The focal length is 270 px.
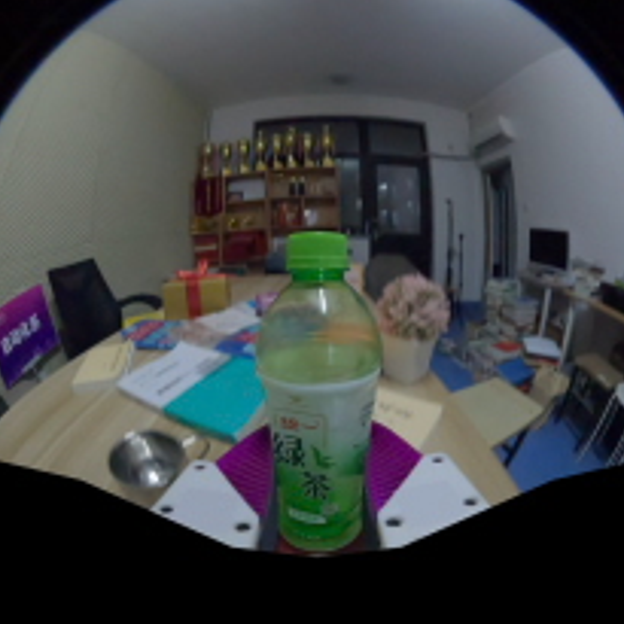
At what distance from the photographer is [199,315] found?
73.8 cm

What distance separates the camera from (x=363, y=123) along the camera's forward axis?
260.0 cm

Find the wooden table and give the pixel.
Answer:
(68, 439)

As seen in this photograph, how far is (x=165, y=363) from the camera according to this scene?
0.38 m

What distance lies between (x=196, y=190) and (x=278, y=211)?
104.1cm

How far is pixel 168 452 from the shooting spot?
20.3 cm

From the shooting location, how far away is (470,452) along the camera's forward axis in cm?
21.4

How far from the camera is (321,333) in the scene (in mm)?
92

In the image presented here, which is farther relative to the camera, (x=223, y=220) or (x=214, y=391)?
(x=223, y=220)

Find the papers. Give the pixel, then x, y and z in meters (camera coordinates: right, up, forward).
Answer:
[165, 372], at (-0.224, -0.092, 0.355)

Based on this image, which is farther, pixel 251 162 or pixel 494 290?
pixel 251 162

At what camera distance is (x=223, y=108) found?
251.6 cm

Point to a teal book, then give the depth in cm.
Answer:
(220, 397), 30.3 cm

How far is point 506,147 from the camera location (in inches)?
70.97

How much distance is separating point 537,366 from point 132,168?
3.21 m

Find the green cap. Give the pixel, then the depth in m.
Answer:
[321, 254], 0.098 m

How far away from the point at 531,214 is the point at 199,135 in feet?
12.29

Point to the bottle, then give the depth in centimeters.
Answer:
[321, 403], 9.2 centimeters

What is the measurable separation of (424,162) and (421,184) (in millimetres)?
305

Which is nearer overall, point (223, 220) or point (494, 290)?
point (494, 290)

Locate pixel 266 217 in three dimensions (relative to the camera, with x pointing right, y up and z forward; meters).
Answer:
(-0.505, 1.038, 2.774)

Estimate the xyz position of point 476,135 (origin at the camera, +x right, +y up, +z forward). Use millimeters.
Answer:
(2036, 2228, 2244)

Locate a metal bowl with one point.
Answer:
[147,461]
